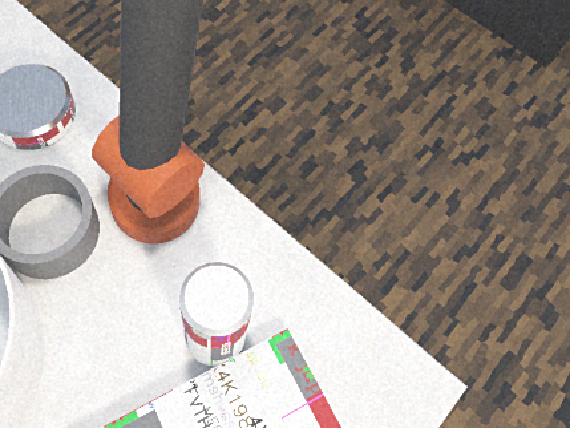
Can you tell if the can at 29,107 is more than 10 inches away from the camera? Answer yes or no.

yes

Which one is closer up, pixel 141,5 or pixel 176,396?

Between pixel 141,5 and pixel 176,396, the one that comes first in depth is pixel 141,5.

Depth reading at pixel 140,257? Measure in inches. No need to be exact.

In this image, the depth of pixel 140,257 is roughly 24 inches.

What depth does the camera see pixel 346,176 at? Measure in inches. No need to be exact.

The distance between the lens and pixel 346,176 is 63 inches.

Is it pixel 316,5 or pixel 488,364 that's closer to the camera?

Of pixel 316,5 and pixel 488,364, the lower depth value goes to pixel 488,364.

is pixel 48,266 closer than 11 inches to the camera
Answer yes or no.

no

